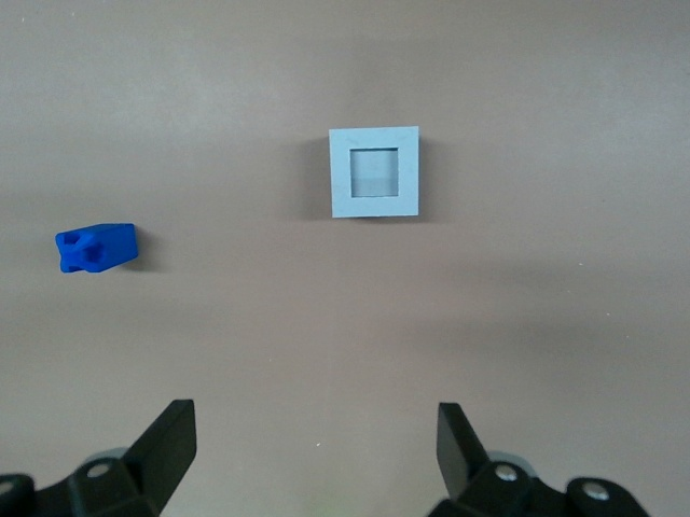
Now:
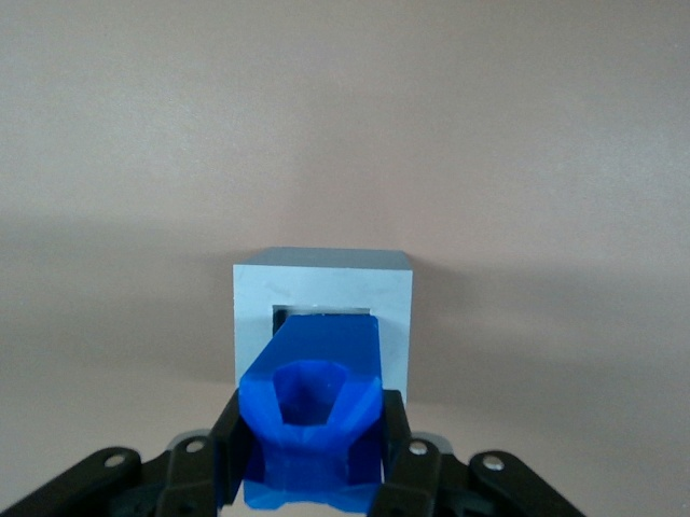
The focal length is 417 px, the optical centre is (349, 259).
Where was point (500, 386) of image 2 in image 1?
[470, 209]
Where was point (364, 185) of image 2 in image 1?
[387, 95]
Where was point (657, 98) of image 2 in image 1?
[549, 34]
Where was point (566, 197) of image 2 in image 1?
[501, 95]
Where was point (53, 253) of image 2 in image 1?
[205, 149]
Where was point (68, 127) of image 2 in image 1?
[212, 72]
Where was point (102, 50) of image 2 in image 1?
[231, 24]
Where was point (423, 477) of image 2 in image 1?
on the gripper
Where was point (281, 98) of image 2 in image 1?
[337, 47]
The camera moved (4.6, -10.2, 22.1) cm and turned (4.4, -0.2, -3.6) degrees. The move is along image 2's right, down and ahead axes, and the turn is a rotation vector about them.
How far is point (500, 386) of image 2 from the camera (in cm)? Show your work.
In image 1: (470, 209)
Lens distortion: small
Without the rotation = (470, 209) rotated by (-4.4, 0.2, 3.6) degrees = (473, 249)
Parallax in y = 249 - 386 = -137 px
Pixels from centre = 249 - 259 = -10 px
Depth = (focal length × move down - pixels from centre × move ahead) / parallax = (417 × (-10.2) - (-10) × 22.1) / (-137) = (-4253.4 - (-221)) / (-137) = -4032.4 / (-137) = 29.4 cm
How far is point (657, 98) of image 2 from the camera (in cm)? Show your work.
In image 1: (549, 34)
Lens distortion: small
Without the rotation = (549, 34) rotated by (-4.4, 0.2, 3.6) degrees = (556, 86)
Parallax in x = 556 - 657 = -101 px
Pixels from centre = 556 - 349 = 207 px
Depth = (focal length × move right - pixels from centre × move ahead) / parallax = (417 × 4.6 - 207 × 22.1) / (-101) = (1918.2 - 4574.7) / (-101) = -2656.5 / (-101) = 26.3 cm
